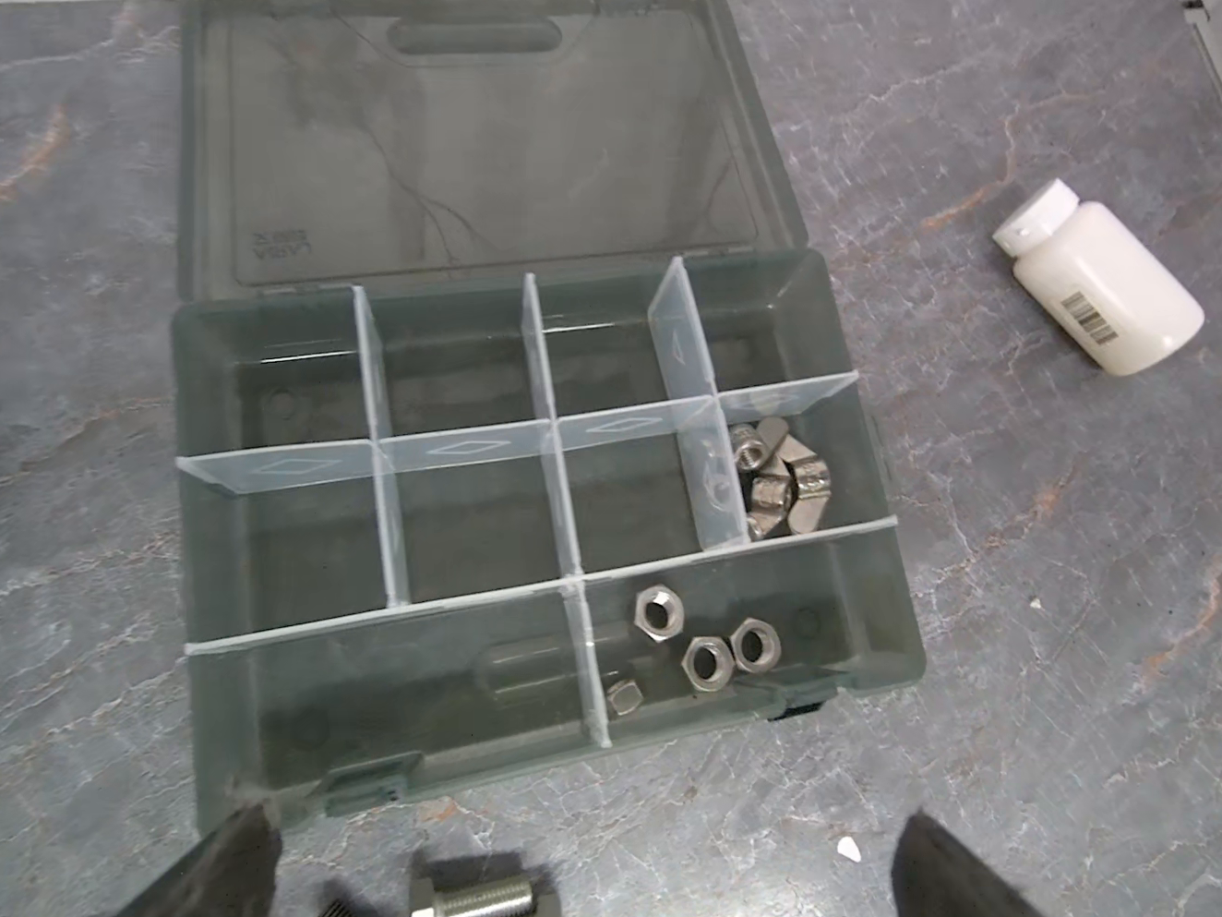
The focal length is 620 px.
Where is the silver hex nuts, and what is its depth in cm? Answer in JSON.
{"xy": [704, 650], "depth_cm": 29.9}
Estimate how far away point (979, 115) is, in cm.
39.9
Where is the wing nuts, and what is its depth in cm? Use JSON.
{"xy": [774, 483], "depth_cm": 30.6}
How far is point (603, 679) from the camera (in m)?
0.292
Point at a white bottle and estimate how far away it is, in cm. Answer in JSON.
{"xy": [1105, 278], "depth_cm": 33.7}
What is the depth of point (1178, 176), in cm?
41.6
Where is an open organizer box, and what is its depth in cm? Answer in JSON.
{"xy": [348, 708], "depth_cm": 27.4}
